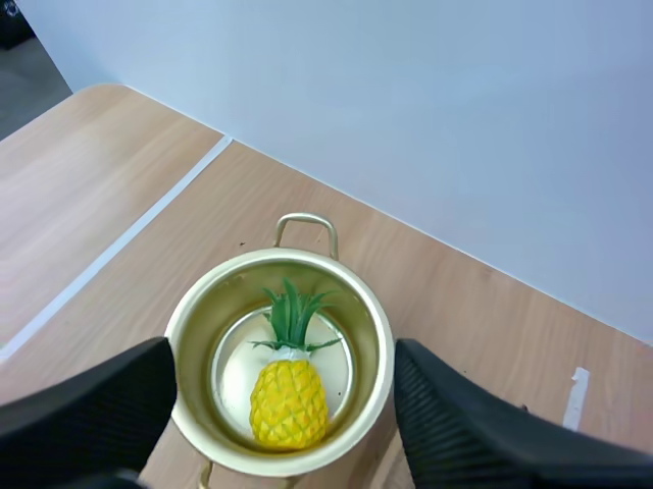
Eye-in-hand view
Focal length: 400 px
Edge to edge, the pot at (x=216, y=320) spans 16.1 cm.
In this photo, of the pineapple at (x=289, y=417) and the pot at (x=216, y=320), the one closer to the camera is the pineapple.
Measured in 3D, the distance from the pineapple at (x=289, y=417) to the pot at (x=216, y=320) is 10.6 cm.
